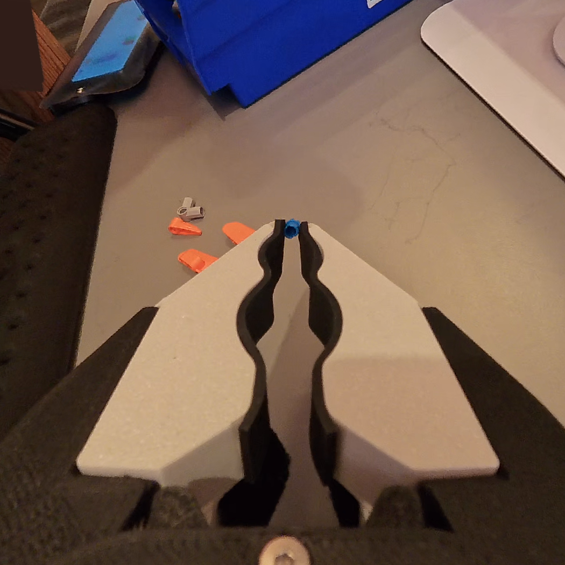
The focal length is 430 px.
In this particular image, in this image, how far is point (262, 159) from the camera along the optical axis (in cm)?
28.5

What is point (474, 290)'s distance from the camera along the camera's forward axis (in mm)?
189

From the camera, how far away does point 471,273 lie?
0.194 metres

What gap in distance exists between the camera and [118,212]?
0.311m

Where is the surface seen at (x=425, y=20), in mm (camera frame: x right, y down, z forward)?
(101, -185, 295)

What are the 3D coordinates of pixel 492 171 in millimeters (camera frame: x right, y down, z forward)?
(108, -57, 218)

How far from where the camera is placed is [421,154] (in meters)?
0.240

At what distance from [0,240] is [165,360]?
0.286 meters

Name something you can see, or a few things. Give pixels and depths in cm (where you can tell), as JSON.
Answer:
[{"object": "phone", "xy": [110, 46], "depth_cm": 42.5}, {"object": "grey connector", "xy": [191, 209], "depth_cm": 27.3}, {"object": "small blue pin", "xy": [291, 228]}]

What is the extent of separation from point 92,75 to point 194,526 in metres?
0.441

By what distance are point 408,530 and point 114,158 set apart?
1.173 feet

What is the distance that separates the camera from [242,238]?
0.814 feet

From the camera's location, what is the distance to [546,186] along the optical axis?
0.202m

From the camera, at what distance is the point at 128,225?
0.981ft
